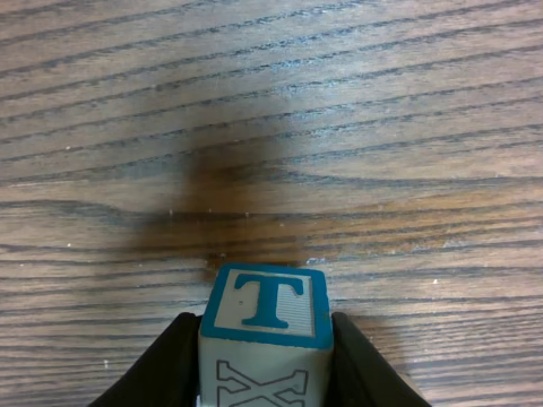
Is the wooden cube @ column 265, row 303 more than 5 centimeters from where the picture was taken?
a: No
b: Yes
b
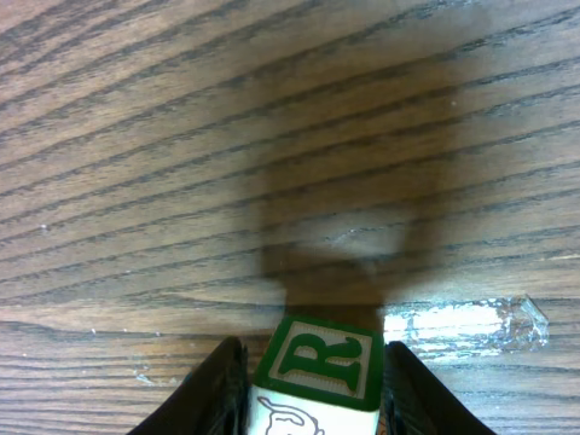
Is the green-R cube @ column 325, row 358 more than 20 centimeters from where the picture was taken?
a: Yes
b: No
b
